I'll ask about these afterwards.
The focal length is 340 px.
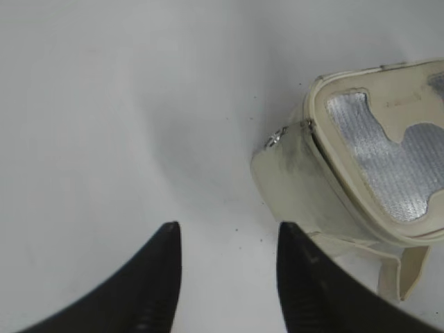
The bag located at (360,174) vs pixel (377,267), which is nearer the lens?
Pretty sure it's the bag located at (360,174).

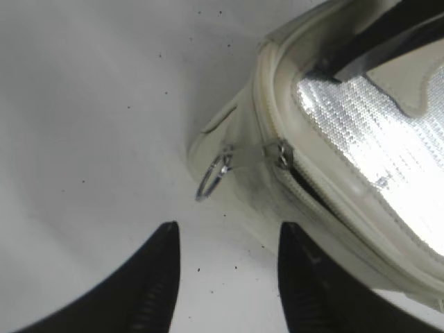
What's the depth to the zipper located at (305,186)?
Around 13.6 cm.

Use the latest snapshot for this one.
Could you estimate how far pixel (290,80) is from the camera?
About 14.1 cm.

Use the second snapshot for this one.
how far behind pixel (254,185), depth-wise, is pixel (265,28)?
Around 14.5 cm, I think.

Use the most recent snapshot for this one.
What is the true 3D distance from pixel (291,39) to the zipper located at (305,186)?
Somewhere around 6.0 cm.

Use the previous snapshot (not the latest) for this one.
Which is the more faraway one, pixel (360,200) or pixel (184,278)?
Pixel (184,278) is further away.

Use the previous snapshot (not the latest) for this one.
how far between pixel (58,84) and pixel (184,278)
The distance is about 24.4 cm.

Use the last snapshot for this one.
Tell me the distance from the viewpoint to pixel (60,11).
It's 26.1 cm away.

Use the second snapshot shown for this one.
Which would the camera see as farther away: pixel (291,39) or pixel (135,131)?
Looks like pixel (135,131).

